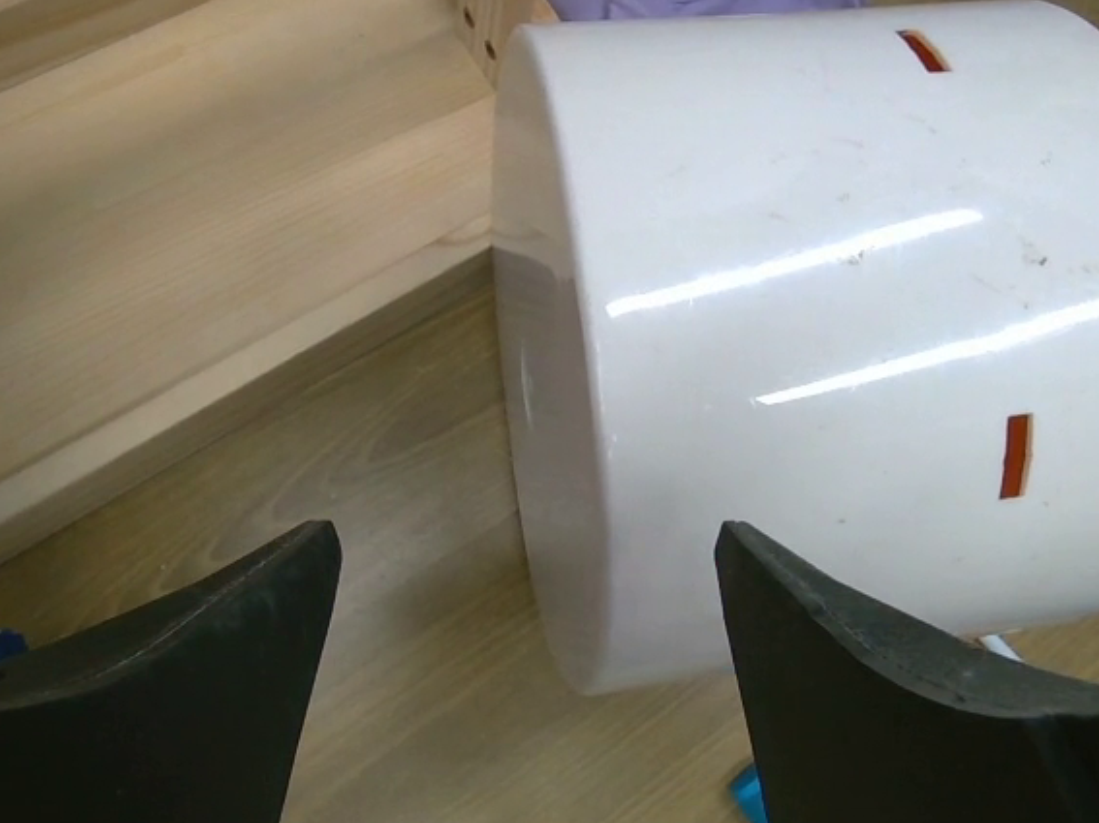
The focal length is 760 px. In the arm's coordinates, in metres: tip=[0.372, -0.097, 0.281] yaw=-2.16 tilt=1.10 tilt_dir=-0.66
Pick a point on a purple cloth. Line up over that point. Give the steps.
Purple cloth: pixel (658, 2)
Where the gripper would land: (476, 585)
Gap right in the picture: about 0.095 m
Gap up in the picture: about 0.329 m
Picture right, in the arm's axes = (cos(yaw), sin(yaw)) = (cos(-2.16), sin(-2.16)) = (-0.556, -0.831)
Picture up, in the arm's axes = (-sin(yaw), cos(yaw)) = (0.831, -0.556)
Move = gap right * picture right + gap up * picture up = 0.095 * (-0.556, -0.831) + 0.329 * (0.831, -0.556) = (0.221, -0.262) m
New position = tip + move = (0.372, -0.097) + (0.221, -0.262) = (0.593, -0.359) m
Length of the move = sqrt(0.221^2 + (-0.262)^2) = 0.343 m
Lined up to begin with (within 0.02 m)? 0.343 >= 0.02, so no
